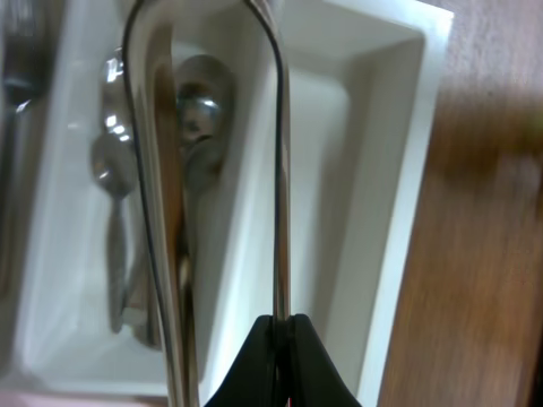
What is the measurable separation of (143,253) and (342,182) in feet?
0.489

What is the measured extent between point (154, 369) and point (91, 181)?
0.408 ft

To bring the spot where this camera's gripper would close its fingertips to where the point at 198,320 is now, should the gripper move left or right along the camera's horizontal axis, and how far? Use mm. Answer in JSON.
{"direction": "left", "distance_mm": 50}

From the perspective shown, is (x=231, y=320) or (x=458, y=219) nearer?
(x=231, y=320)

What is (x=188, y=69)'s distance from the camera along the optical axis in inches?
9.57

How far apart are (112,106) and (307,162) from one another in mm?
133

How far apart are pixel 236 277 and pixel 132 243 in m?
0.078

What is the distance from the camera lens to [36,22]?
22.6cm

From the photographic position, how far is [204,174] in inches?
9.85

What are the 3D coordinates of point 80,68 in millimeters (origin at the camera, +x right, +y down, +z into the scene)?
(-105, -75, 206)

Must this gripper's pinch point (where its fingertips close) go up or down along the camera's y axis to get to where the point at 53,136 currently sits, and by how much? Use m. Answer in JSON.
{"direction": "up", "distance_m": 0.069}

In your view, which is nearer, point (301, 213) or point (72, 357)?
point (72, 357)

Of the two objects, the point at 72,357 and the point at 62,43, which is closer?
the point at 62,43

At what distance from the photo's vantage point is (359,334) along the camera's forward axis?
242 mm

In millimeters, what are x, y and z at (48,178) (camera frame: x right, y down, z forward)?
(-117, -13, 197)

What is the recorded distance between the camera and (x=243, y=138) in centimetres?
22.0

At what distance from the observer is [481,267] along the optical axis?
304mm

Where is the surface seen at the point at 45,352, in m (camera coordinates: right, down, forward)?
(-0.130, 0.086, 0.215)

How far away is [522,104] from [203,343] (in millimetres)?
316

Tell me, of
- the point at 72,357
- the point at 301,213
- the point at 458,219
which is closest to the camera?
the point at 72,357

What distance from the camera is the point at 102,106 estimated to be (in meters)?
0.228

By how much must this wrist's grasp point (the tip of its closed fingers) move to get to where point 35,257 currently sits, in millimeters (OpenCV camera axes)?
(-128, -5, 104)

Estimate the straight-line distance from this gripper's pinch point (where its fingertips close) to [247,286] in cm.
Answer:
17.3

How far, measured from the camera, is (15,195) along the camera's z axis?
23.1 cm

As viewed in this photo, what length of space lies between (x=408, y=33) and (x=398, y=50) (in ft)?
0.050

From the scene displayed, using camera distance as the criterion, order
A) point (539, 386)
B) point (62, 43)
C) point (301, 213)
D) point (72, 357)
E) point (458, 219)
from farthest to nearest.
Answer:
1. point (539, 386)
2. point (458, 219)
3. point (301, 213)
4. point (72, 357)
5. point (62, 43)

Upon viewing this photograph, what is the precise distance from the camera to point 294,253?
27.0cm
